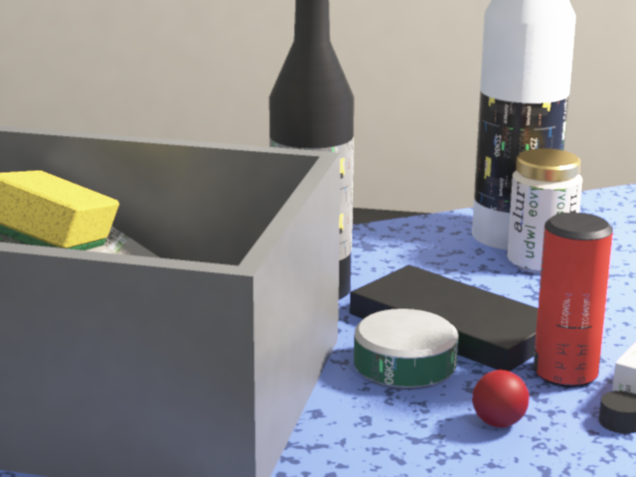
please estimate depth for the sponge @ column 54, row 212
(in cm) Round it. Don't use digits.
ninety-one centimetres
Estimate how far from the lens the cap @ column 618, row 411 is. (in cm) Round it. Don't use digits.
ninety-five centimetres
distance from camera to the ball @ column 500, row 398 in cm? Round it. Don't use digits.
ninety-four centimetres
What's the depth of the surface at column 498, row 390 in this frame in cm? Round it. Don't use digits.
ninety-five centimetres
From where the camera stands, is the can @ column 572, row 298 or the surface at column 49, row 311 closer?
the surface at column 49, row 311
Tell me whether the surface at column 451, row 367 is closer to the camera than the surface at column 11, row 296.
no
